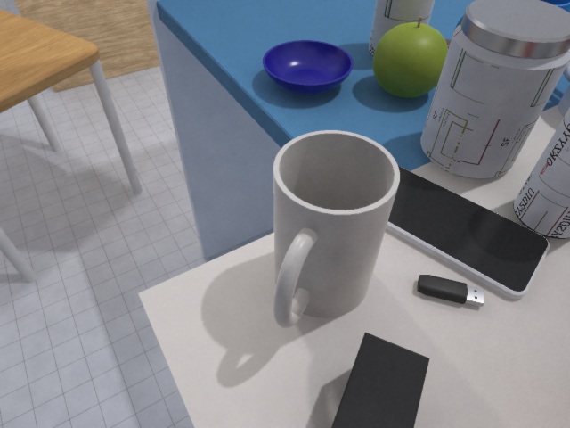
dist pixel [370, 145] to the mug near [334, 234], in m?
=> 0.064 m
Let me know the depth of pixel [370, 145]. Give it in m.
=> 0.248 m
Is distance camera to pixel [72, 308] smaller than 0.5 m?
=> Nope
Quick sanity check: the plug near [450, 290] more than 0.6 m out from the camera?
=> Nope
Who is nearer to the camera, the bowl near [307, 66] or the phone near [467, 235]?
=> The phone
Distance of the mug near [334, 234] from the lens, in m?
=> 0.220 m
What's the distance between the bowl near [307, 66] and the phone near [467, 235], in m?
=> 0.291 m
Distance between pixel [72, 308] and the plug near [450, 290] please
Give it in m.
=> 0.990 m
